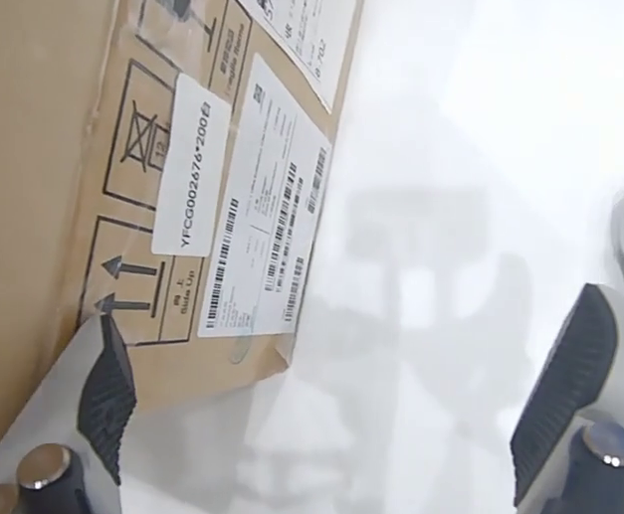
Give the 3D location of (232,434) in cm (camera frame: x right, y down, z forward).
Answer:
(-4.6, 10.2, 27.3)

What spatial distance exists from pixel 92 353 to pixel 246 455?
19.3cm

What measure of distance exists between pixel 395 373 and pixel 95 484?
186mm

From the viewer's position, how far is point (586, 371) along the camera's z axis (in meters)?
0.080

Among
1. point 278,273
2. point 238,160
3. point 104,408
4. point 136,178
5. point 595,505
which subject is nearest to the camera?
point 595,505

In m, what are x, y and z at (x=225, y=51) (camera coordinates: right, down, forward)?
(-0.028, -0.063, 0.151)

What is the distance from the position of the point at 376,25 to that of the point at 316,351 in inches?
7.16

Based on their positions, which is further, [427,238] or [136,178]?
[427,238]

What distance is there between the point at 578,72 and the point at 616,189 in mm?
62

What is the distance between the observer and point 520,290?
229 millimetres

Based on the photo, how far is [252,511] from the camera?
26.5 centimetres

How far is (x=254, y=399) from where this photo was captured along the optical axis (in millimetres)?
271

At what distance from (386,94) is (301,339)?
0.140 metres

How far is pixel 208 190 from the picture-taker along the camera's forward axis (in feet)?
0.521

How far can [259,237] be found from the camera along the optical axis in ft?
0.652

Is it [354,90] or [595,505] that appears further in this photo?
[354,90]

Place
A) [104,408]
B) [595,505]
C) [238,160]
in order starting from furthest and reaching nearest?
1. [238,160]
2. [104,408]
3. [595,505]

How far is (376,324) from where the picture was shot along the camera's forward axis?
0.825ft

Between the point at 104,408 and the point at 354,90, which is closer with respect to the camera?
the point at 104,408

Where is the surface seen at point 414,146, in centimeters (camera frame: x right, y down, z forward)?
(5.2, -5.6, 25.2)

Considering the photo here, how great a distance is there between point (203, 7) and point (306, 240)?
0.128 metres

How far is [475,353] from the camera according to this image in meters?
0.234

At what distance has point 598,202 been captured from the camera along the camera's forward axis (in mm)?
220
